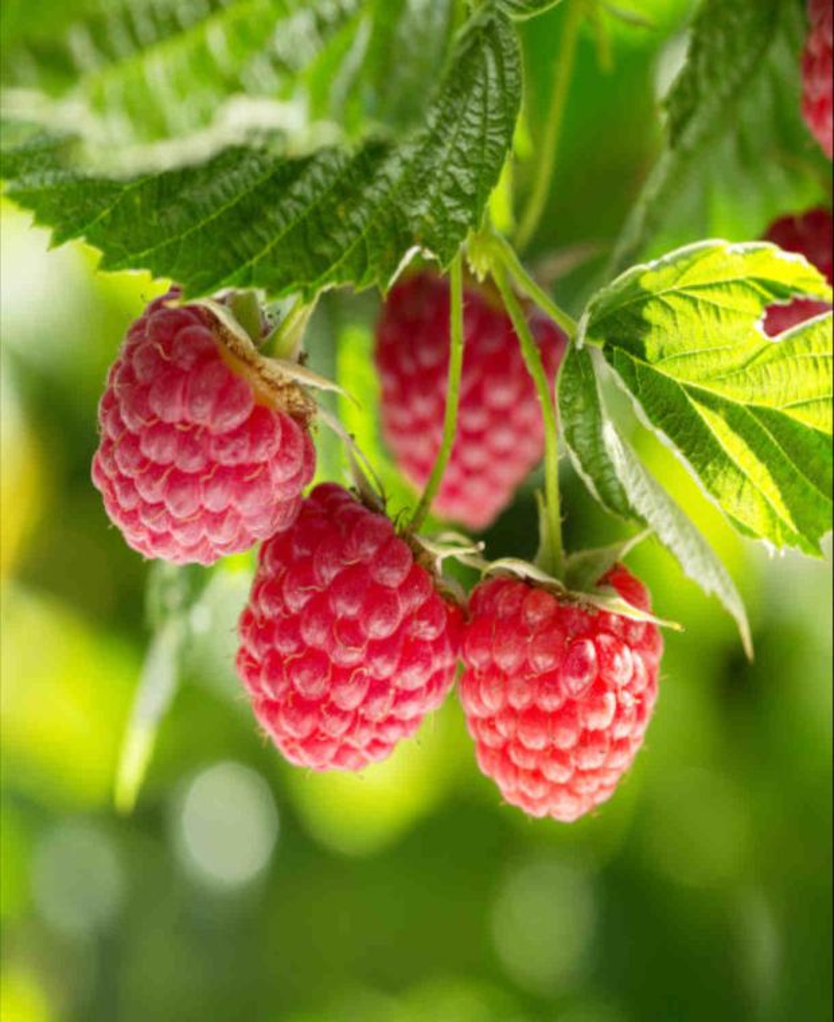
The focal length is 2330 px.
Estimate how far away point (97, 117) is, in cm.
13.6
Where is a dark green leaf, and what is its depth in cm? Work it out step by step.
Position in the image: (634, 484)
Edge pixels: (561, 371), (749, 651)
Apparent size = √((749 - 561)² + (651 - 371)²) = 337 px
Actual size ≈ 2.6 cm
Depth = focal length × actual size / apparent size = 2330 × 2.6 / 337 = 18.0 cm
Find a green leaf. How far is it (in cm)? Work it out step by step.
Position in the image: (731, 379)
Edge pixels: (663, 258), (817, 552)
Apparent size = √((817 - 663)² + (552 - 258)²) = 332 px
Actual size ≈ 2.5 cm
Depth = focal length × actual size / apparent size = 2330 × 2.5 / 332 = 17.5 cm
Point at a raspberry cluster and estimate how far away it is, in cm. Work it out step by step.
Position in the image: (357, 566)
Edge pixels: (131, 330), (620, 771)
Apparent size = √((620 - 131)² + (771 - 330)²) = 658 px
Actual size ≈ 5.4 cm
Depth = focal length × actual size / apparent size = 2330 × 5.4 / 658 = 19.1 cm
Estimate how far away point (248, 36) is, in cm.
14.9
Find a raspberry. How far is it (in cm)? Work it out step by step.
Position in the image: (345, 636)
Edge pixels: (336, 486), (347, 768)
Apparent size = √((347 - 336)² + (768 - 486)²) = 282 px
Actual size ≈ 2.3 cm
Depth = focal length × actual size / apparent size = 2330 × 2.3 / 282 = 19.0 cm
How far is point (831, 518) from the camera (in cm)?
17.7
